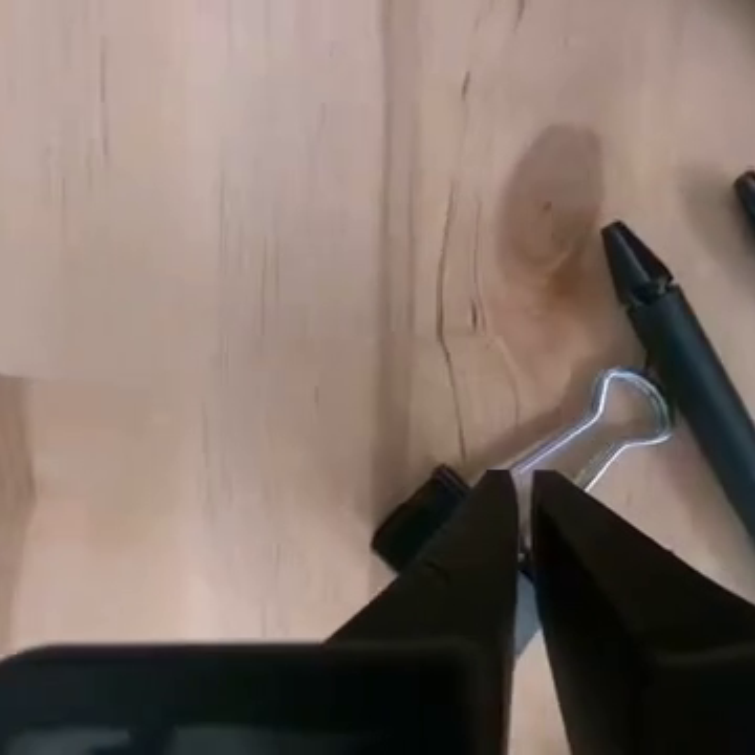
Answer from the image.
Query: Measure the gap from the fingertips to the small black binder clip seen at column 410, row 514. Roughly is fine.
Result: 1 inch.
